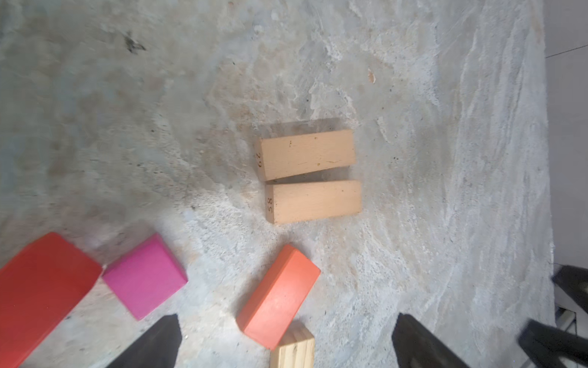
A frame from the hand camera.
point <367, 273> observed depth - 225 millimeters.
camera-to-point <157, 255> distance - 131 millimeters.
point <492, 201> depth estimate - 319 millimeters.
closest to lens, point <571, 108> or point <492, 24> - Point <492, 24>.
